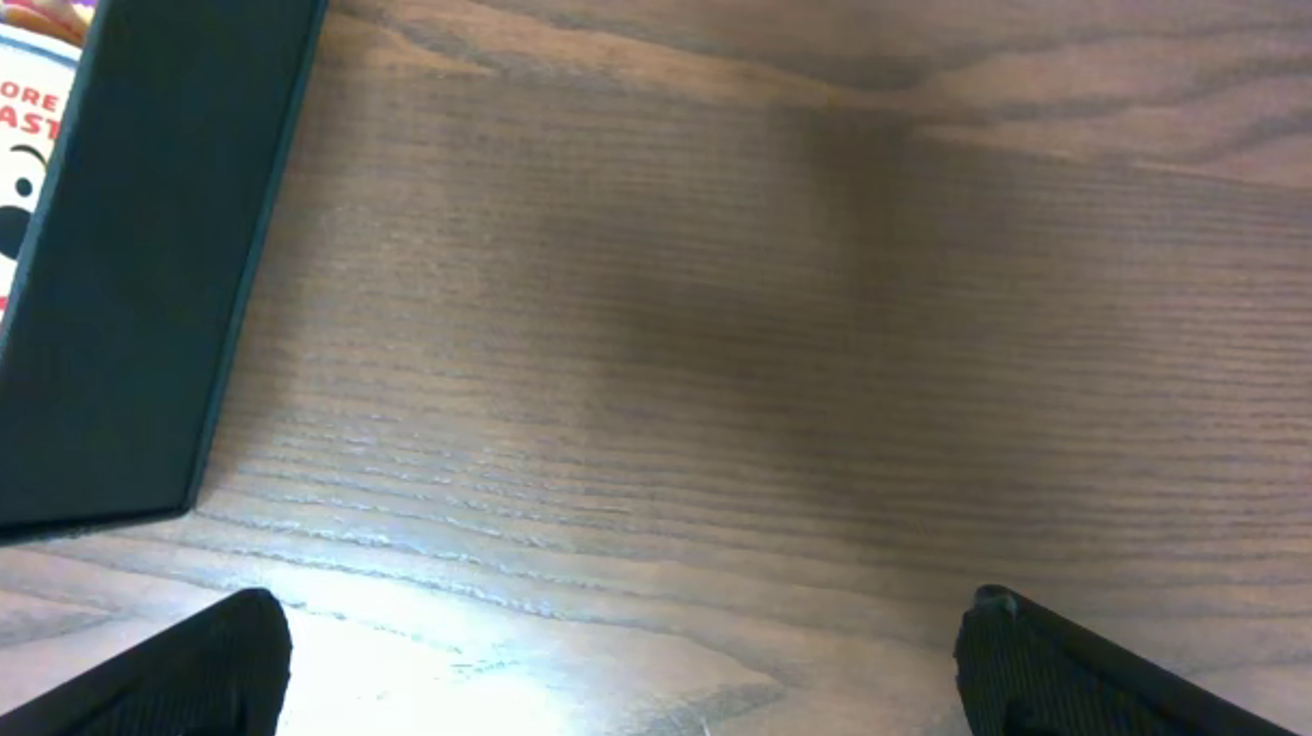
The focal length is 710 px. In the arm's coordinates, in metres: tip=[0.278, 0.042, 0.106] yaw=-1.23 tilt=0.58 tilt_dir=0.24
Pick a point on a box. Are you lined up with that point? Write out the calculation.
Box: at (96, 410)
Where the gripper would land: (589, 559)
Offset right in the picture ≈ -0.111 m
Offset up in the picture ≈ 0.037 m
Picture right, in the arm's axes = (cos(yaw), sin(yaw)) = (cos(-1.23), sin(-1.23)) = (0.334, -0.942)
Picture up, in the arm's axes = (-sin(yaw), cos(yaw)) = (0.942, 0.334)
Move = offset right × picture right + offset up × picture up = -0.111 × (0.334, -0.942) + 0.037 × (0.942, 0.334) = (-0.002, 0.117) m
Goal = tip + move = (0.278, 0.042) + (-0.002, 0.117) = (0.276, 0.159) m
Distance to move = √((-0.002)² + 0.117²) = 0.117 m
Lined up (within 0.02 m)? 0.117 ≥ 0.02, so no
